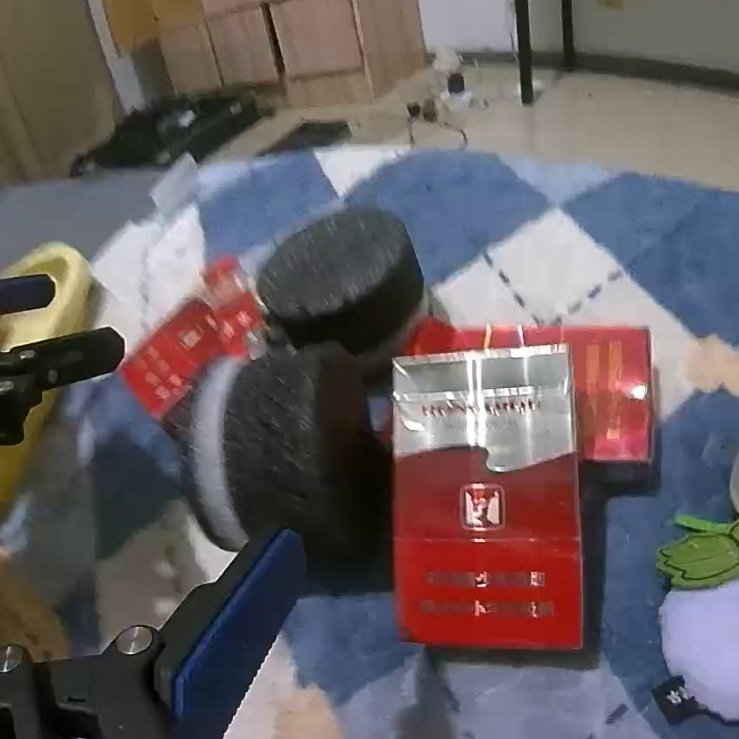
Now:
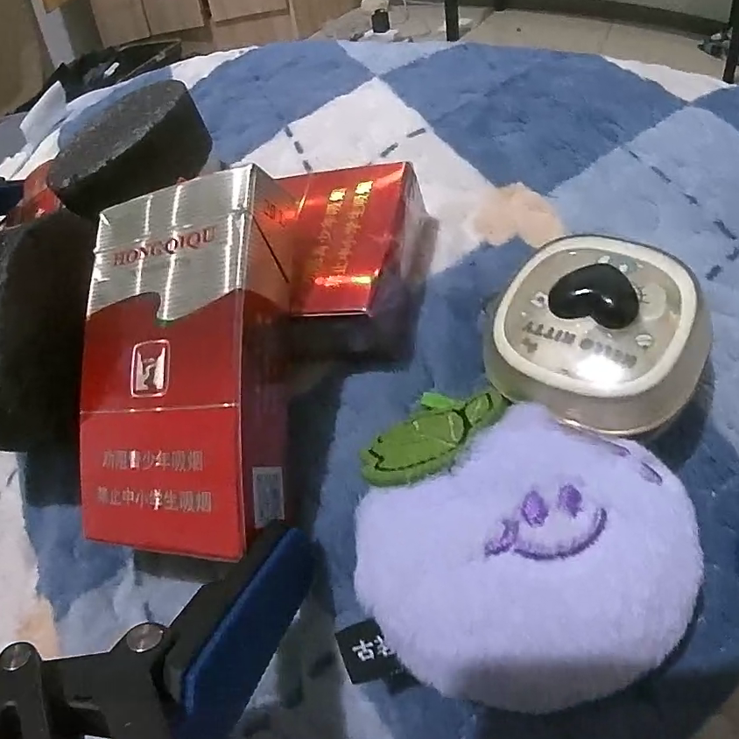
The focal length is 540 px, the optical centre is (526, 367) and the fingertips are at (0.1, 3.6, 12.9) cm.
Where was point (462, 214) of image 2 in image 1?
[675, 363]
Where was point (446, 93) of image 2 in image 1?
[628, 232]
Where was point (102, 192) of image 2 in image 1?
[336, 321]
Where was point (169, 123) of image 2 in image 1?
[399, 265]
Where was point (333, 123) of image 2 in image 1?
[531, 255]
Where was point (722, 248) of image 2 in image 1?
out of view
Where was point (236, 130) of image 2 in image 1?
[428, 249]
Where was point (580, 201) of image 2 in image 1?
out of view
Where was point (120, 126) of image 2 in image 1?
[339, 256]
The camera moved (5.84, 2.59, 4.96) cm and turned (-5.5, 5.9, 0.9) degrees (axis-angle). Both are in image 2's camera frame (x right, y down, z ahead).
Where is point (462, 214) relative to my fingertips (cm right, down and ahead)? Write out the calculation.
Same point in image 1: (675, 363)
Lens distortion: small
Corrected for the turn = (675, 363) rotated by (5.5, -5.9, -0.9) degrees = (617, 310)
Disparity in x = 617 - 462 = 155 px
Pixels from centre = 617 - 526 = 91 px
Depth = (focal length * move right - pixels from centre * move ahead) / disparity = (540 * 5.84 - 91 * 4.96) / 155 = (3153.6 - 451.36) / 155 = 2702.24 / 155 = 17.4 cm
Right of the camera ≈ -2.1 cm
Down from the camera ≈ -5.1 cm
From the fingertips = (right, down, depth) - fingertips = (-2.1, -5.1, 17.4) - (0.1, 3.6, 12.9) = (-2.2, -8.7, 4.5) cm
If I closed now, would that point be between the fingertips? no
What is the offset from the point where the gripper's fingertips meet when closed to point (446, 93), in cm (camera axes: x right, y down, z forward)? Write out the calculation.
Same point in image 1: (628, 232)
Lens distortion: too large to triangulate
Estimated depth ≈ 21.7 cm
Right of the camera ≈ -3.5 cm
Down from the camera ≈ -12.3 cm
From the fingertips = (right, down, depth) - fingertips = (-3.5, -12.3, 21.7) - (0.1, 3.6, 12.9) = (-3.6, -15.9, 8.8) cm
If I closed now, would that point be between the fingertips? no
